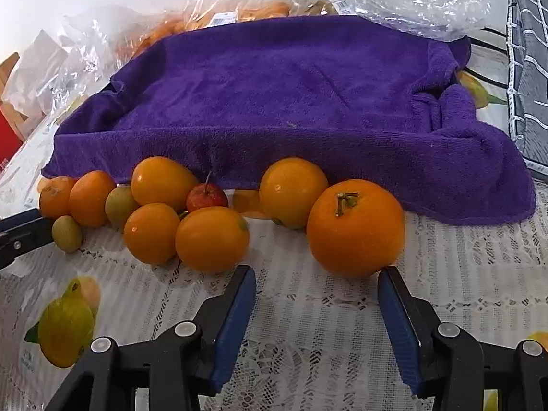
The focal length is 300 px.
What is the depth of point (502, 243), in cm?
13.0
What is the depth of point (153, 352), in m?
0.062
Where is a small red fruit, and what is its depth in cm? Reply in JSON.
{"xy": [207, 198], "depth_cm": 14.7}
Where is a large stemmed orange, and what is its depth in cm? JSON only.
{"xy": [355, 227], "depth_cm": 10.9}
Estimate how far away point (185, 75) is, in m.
0.285
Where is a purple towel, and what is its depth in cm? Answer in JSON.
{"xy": [292, 101], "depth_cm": 21.9}
